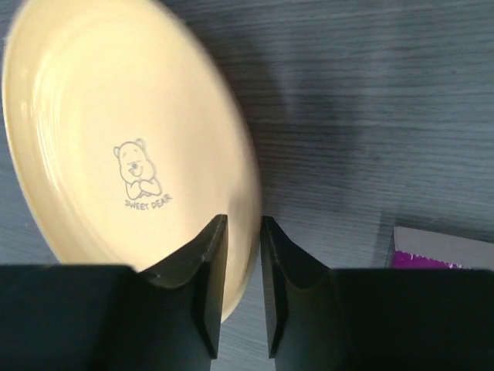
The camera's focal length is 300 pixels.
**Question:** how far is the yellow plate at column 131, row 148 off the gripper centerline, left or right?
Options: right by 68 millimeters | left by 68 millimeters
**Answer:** left by 68 millimeters

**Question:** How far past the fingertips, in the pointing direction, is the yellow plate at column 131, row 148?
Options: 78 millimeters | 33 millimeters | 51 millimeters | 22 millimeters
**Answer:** 51 millimeters

